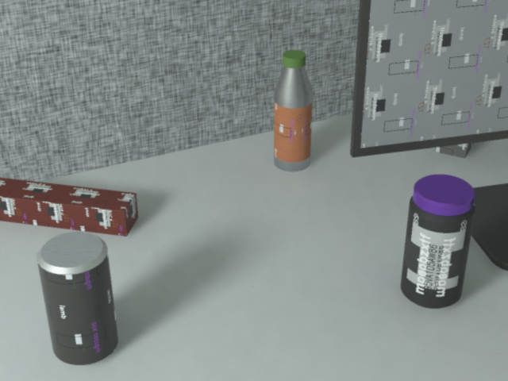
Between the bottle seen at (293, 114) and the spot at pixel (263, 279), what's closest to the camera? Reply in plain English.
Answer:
The spot at pixel (263, 279).
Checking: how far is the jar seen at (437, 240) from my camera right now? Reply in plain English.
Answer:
That's 85.5 centimeters.
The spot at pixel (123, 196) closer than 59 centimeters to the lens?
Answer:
No.
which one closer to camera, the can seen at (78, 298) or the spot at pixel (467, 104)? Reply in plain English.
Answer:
That's the can seen at (78, 298).
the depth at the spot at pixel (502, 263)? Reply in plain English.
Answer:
Its depth is about 96.2 centimeters.
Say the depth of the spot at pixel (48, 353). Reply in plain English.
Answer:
Looks like 85.3 centimeters.
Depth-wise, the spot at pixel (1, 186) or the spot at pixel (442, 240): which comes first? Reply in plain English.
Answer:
Should be the spot at pixel (442, 240).
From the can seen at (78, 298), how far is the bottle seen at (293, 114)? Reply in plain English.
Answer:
43.5 centimeters or so.
